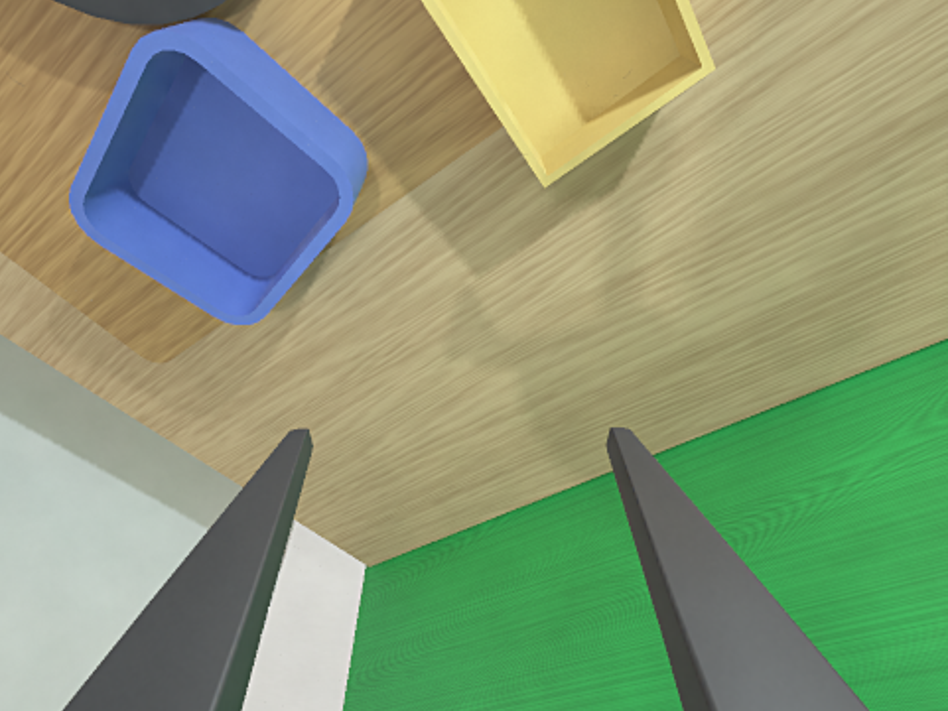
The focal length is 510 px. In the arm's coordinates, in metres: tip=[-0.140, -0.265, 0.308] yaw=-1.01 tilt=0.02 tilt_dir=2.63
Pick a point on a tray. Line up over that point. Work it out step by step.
Tray: at (572, 64)
Going straight down, the gripper lands at: (462, 138)
Error right in the picture ≈ 0.054 m
Error up in the picture ≈ 0.035 m
Picture right, in the arm's axes = (cos(yaw), sin(yaw)) = (cos(-1.01), sin(-1.01)) = (0.532, -0.847)
Picture up, in the arm's axes = (-sin(yaw), cos(yaw)) = (0.847, 0.532)
Move = error right × picture right + error up × picture up = 0.054 × (0.532, -0.847) + 0.035 × (0.847, 0.532) = (0.058, -0.027) m
Goal = tip + move = (-0.140, -0.265) + (0.058, -0.027) = (-0.082, -0.292) m
Distance to move = √(0.058² + (-0.027)²) = 0.064 m
Lined up before the move (within 0.02 m)? 0.064 ≥ 0.02, so no
